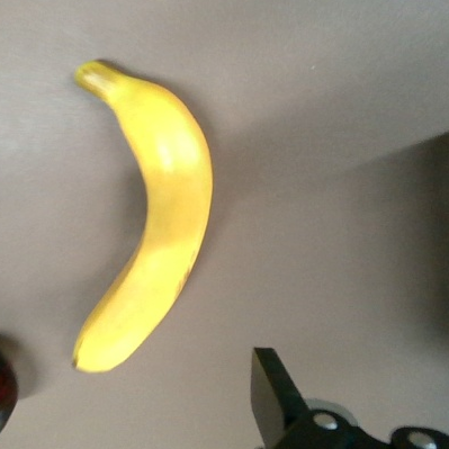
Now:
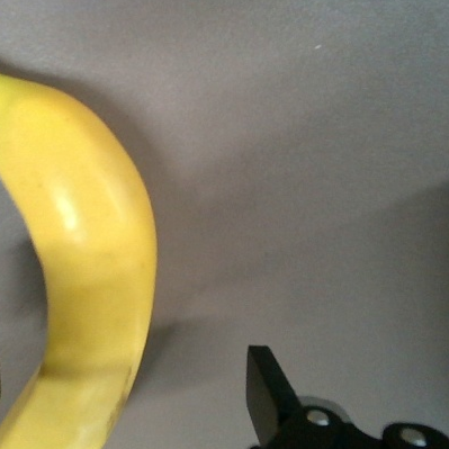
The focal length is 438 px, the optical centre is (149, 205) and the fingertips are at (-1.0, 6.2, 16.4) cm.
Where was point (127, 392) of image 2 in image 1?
[186, 276]
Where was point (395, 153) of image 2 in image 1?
[361, 132]
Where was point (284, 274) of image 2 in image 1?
[287, 210]
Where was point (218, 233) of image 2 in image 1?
[248, 180]
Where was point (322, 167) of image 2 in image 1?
[315, 138]
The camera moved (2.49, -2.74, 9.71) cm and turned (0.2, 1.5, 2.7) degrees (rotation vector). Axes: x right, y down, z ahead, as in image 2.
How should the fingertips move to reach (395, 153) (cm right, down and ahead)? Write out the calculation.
Same point in image 1: (361, 132)
Lens distortion: small
Without the rotation = (361, 132) rotated by (-0.2, -1.5, -2.7) degrees = (343, 125)
Disparity in x = 343 - 395 = -52 px
Pixels from centre = 343 - 149 = 194 px
Depth = (focal length × move right - pixels from centre × move ahead) / disparity = (438 × 2.49 - 194 × 9.71) / (-52) = (1090.62 - 1883.74) / (-52) = -793.12 / (-52) = 15.3 cm
Right of the camera = (x - centre x) × depth / focal length = (395 - 149) × 15.3 / 438 = 8.6 cm
Down from the camera = (y - centre y) × depth / focal length = (153 - 205) × 15.3 / 438 = -1.8 cm
From the fingertips = (right, down, depth) - fingertips = (8.6, -1.8, 15.3) - (-1.0, 6.2, 16.4) = (9.6, -8.0, -1.1) cm
Would closing now pinch that exact spot? no
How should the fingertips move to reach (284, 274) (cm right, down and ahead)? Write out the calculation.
Same point in image 1: (287, 210)
Lens distortion: small
Without the rotation = (287, 210) rotated by (-0.2, -1.5, -2.7) degrees = (275, 205)
Disparity in y = 205 - 274 = -69 px
Pixels from centre = 205 - 205 = 0 px
Depth = (focal length × move down - pixels from centre × move ahead) / disparity = (438 × (-2.74) - 0 × 9.71) / (-69) = (-1200.12 - 0) / (-69) = -1200.12 / (-69) = 17.4 cm
Right of the camera = (x - centre x) × depth / focal length = (284 - 149) × 17.4 / 438 = 5.4 cm
Down from the camera = (y - centre y) × depth / focal length = (274 - 205) × 17.4 / 438 = 2.7 cm
From the fingertips = (right, down, depth) - fingertips = (5.4, 2.7, 17.4) - (-1.0, 6.2, 16.4) = (6.4, -3.5, 1.0) cm
Would closing now pinch that exact spot? no
